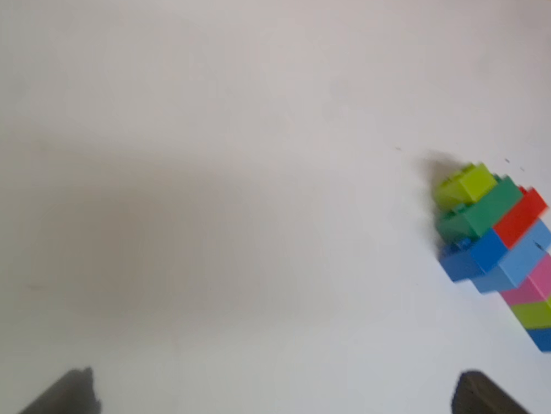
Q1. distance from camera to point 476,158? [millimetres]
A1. Roughly 331 mm.

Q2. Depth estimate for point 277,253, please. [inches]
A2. Roughly 9.7 in.

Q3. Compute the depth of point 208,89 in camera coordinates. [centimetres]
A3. Roughly 27.0 cm.

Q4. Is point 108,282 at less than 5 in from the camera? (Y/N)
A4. N.

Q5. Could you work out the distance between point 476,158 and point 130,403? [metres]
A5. Roughly 0.319 m.

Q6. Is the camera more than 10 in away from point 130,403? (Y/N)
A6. N.

